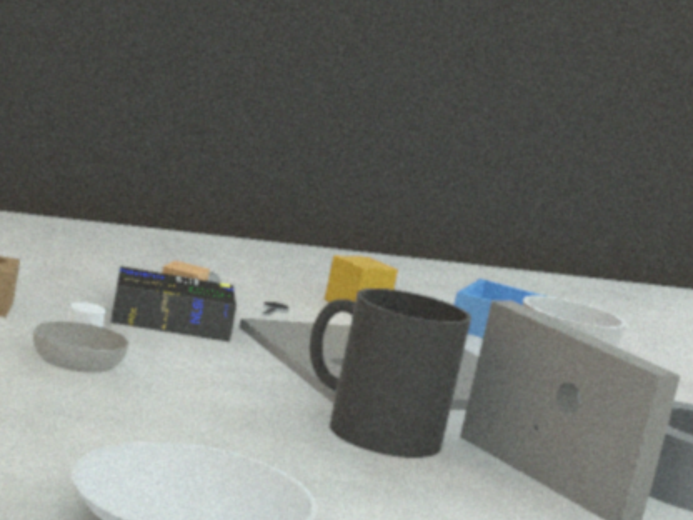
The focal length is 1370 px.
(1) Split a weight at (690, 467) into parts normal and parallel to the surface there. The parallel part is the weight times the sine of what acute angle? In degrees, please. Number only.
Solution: 90
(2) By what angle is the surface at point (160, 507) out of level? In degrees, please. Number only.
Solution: 0
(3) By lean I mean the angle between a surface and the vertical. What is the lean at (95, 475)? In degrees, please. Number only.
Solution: 43
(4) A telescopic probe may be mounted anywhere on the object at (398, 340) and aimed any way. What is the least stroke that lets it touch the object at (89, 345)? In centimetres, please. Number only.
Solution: 13
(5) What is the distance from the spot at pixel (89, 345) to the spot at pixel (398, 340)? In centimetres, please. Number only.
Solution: 25
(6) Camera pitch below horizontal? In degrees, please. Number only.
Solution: 11
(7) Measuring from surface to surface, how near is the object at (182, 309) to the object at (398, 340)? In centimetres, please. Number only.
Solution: 14
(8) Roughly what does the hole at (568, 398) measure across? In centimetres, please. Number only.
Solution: 2
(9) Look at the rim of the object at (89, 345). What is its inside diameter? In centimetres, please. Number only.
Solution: 7
